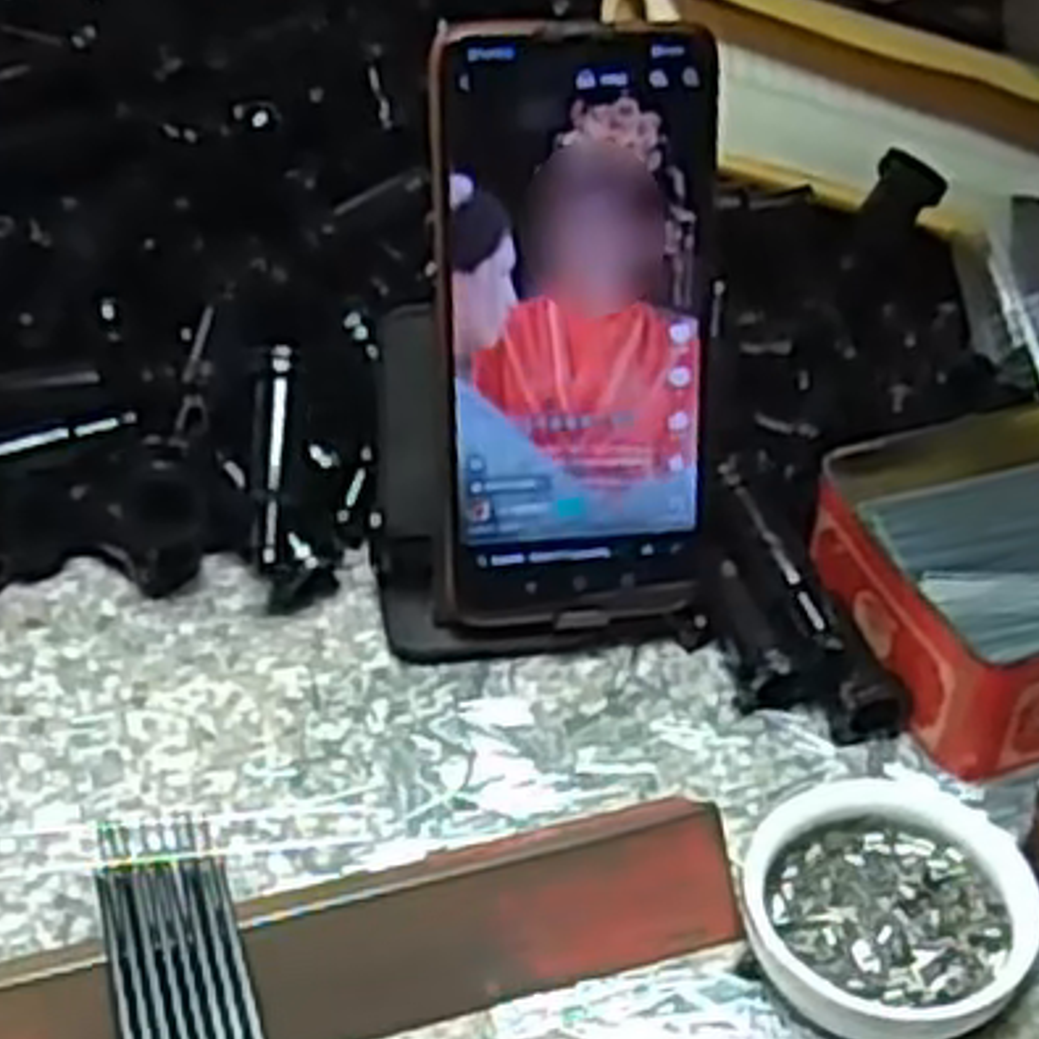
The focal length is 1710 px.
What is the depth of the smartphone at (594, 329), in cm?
48.0
